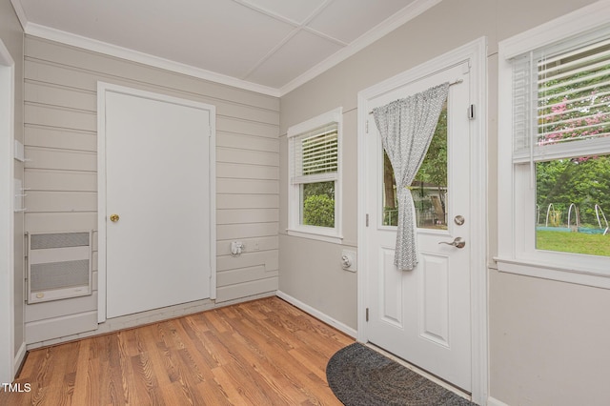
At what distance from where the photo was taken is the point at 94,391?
1.92 meters

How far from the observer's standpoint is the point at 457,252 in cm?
191

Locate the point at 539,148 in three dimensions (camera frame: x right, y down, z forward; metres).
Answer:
(1.23, -0.29, 1.54)

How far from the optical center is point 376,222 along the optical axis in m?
2.47

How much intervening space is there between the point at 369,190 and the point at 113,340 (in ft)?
8.60

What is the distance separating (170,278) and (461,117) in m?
2.99

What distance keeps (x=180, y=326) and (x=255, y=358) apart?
40.6 inches

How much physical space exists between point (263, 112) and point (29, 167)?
233 cm

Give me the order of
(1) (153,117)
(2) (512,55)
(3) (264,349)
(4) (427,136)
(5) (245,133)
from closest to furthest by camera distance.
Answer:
(2) (512,55)
(4) (427,136)
(3) (264,349)
(1) (153,117)
(5) (245,133)

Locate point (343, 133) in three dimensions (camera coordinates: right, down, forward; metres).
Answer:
(0.37, -0.66, 2.78)

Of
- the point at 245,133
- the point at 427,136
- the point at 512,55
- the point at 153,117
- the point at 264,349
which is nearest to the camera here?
the point at 512,55

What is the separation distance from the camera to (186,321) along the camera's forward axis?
9.88 feet

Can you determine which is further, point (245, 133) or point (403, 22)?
point (245, 133)

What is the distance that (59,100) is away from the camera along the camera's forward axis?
2.54 metres

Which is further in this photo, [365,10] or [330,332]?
[330,332]

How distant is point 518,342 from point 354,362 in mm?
1113

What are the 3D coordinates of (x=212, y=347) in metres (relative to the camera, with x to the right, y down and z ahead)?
(-0.79, 1.23, 2.49)

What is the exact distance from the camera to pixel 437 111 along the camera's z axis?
78.2 inches

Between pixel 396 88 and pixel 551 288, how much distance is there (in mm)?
1642

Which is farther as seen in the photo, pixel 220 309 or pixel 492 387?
pixel 220 309

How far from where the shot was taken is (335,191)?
9.66ft

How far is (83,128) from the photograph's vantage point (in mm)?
2635

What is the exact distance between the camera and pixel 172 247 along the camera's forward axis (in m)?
3.05
